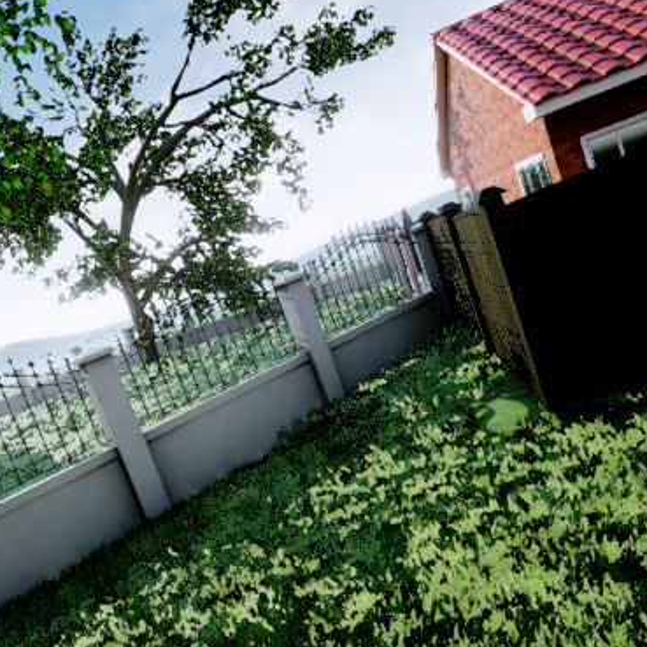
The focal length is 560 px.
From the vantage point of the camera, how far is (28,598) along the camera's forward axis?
20.2 feet

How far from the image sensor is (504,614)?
3860mm

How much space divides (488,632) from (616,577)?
931mm

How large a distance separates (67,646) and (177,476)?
310cm

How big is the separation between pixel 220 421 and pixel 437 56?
13.0m

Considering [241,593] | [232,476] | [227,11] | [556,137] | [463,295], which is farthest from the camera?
[227,11]

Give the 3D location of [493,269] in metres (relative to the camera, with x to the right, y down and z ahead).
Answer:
(2.04, -0.65, 7.39)

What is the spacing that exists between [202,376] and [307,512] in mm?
12708

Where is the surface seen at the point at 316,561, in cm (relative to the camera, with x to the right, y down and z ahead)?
(-9, 226, 524)

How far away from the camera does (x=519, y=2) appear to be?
1533 cm

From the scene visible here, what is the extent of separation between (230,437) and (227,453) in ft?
0.81

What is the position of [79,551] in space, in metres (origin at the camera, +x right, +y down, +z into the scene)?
(-3.22, 3.02, 6.90)

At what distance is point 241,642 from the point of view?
437cm

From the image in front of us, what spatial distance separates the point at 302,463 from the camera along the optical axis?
25.8 feet

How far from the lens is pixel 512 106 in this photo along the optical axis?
13.0m

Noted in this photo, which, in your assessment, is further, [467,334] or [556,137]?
[556,137]

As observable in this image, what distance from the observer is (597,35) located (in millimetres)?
12036

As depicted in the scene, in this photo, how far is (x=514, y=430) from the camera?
6.69 metres

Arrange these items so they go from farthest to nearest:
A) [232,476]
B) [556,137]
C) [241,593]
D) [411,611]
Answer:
[556,137] > [232,476] > [241,593] > [411,611]

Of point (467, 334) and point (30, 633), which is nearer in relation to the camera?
point (30, 633)

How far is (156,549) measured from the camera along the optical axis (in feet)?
21.5

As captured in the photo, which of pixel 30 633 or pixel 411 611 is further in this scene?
pixel 30 633

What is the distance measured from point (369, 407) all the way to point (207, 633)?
17.1 ft
